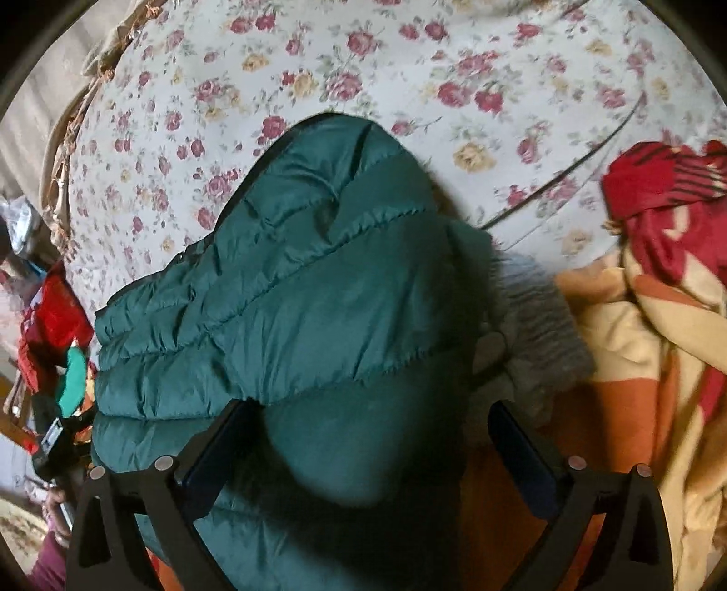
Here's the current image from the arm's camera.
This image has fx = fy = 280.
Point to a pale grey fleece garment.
(536, 327)
